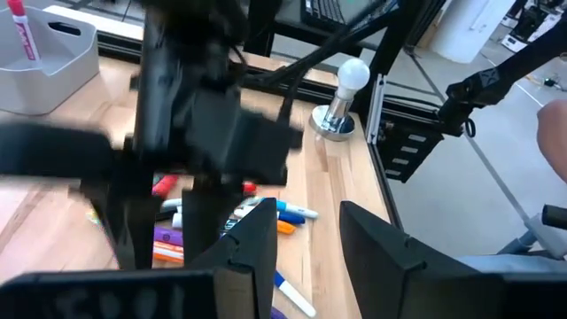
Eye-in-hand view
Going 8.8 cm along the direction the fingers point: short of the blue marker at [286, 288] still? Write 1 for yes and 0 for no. 1
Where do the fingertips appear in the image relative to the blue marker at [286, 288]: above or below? above
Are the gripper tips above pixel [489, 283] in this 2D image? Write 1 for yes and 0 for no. 1
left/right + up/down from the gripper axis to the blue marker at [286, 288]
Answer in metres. 0.010 left; 0.199 down
